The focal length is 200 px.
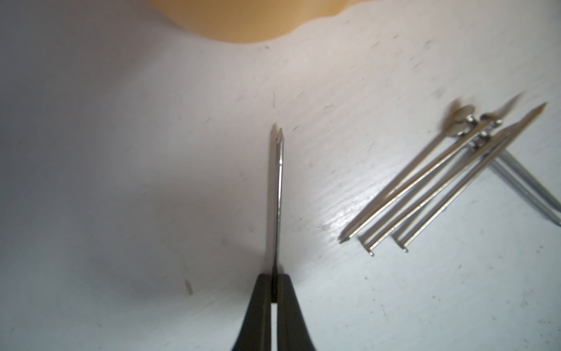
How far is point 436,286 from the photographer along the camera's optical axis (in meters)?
0.089

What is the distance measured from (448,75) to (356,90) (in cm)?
3.2

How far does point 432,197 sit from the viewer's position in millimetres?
77

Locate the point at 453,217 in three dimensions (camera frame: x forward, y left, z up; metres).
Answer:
(0.080, -0.072, -0.018)

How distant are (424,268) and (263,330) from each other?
0.073m

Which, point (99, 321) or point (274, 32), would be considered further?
point (99, 321)

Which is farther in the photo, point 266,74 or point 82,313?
point 82,313

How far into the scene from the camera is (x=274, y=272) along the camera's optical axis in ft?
0.265

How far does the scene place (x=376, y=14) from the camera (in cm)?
6.1

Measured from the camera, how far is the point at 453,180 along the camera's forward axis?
7.5 cm

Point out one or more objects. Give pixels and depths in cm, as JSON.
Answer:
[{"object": "held nail", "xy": [278, 187], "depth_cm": 7.3}]

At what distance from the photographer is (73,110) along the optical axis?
65mm

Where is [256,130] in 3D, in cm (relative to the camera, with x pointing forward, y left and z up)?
(6.8, 0.7, 1.3)

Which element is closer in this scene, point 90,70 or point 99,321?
point 90,70

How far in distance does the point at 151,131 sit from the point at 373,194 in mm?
84

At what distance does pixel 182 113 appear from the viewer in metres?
0.066

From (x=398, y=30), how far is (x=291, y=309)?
0.094 m

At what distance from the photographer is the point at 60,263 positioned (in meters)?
0.079
